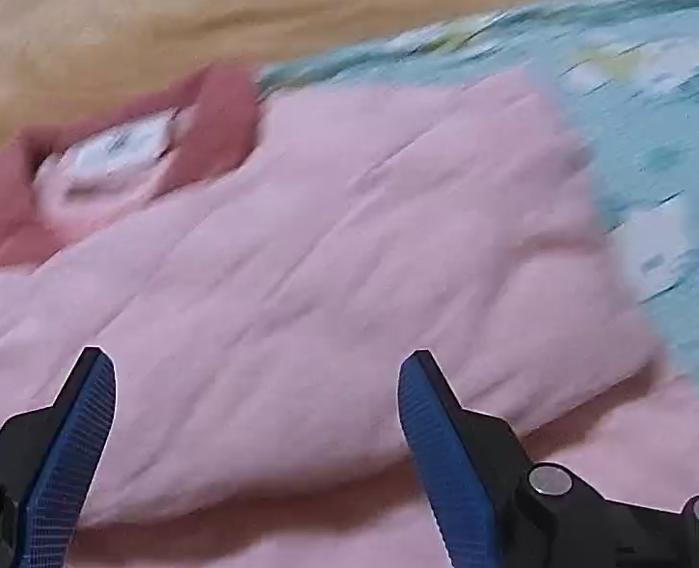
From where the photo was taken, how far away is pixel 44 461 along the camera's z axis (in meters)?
0.08

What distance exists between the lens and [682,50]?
350 mm

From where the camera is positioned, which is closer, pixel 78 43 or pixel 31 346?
pixel 31 346

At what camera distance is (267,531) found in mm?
199

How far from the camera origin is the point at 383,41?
17.23 inches

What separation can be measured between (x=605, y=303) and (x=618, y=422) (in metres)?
0.04

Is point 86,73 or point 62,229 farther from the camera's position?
point 86,73

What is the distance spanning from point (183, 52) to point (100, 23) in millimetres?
269

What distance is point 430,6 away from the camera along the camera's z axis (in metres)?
0.47

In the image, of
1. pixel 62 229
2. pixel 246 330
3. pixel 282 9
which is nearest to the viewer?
pixel 246 330

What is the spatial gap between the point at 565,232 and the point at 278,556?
0.16 m

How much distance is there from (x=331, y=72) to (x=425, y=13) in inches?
4.40

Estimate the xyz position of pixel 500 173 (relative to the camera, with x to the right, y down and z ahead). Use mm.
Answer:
(65, -45, 243)

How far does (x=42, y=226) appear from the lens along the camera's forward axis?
0.35 metres

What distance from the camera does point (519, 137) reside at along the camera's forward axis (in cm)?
25.7

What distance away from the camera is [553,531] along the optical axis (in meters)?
0.07

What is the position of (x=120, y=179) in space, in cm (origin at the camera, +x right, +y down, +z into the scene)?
(-15.5, -7.0, 37.8)

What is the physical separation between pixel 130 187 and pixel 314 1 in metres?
0.30

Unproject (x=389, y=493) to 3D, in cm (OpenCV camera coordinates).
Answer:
(1.6, 7.3, 19.7)

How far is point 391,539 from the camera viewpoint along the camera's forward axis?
186 millimetres

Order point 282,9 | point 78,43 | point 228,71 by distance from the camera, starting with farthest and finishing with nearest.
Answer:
point 78,43 > point 282,9 > point 228,71

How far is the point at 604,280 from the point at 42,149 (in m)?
0.42
